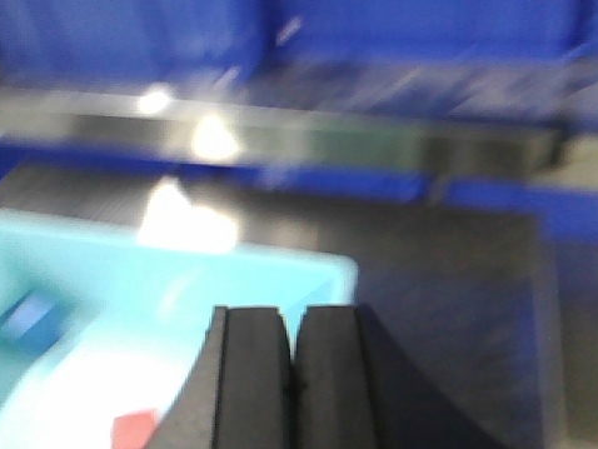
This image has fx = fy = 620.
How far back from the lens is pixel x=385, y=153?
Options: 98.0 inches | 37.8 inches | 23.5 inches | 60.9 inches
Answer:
23.5 inches
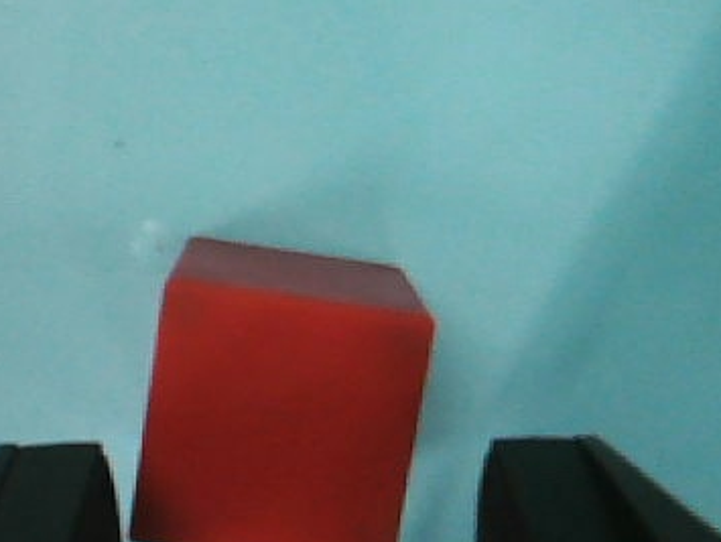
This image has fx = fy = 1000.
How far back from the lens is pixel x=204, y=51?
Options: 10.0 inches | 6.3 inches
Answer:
6.3 inches
